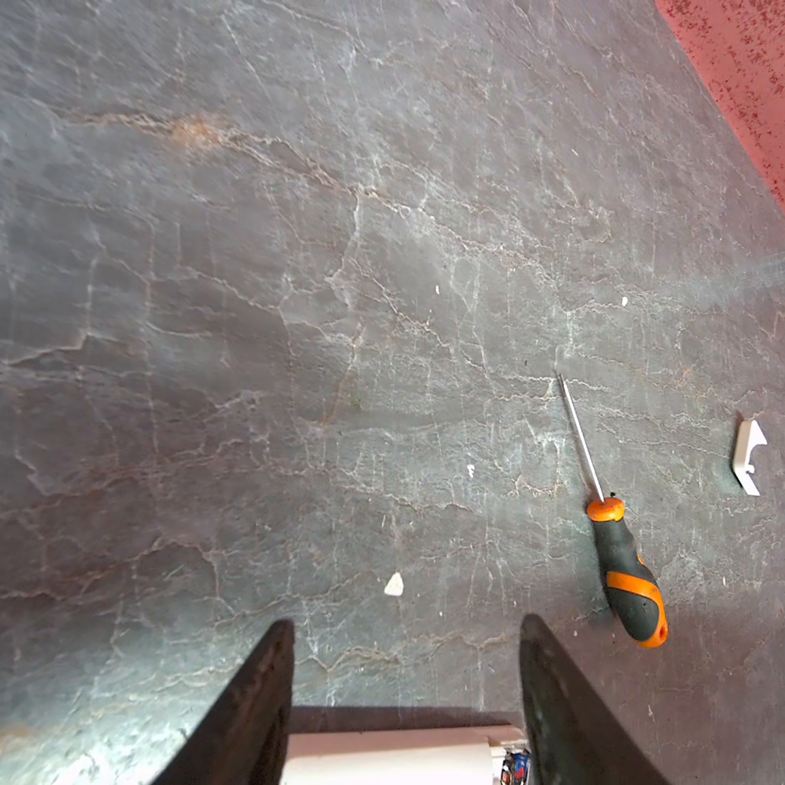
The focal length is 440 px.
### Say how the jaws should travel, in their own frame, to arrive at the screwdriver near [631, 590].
right: 0.127 m, down: 0.114 m, forward: 0.109 m

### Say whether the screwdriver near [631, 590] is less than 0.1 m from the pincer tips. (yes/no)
no

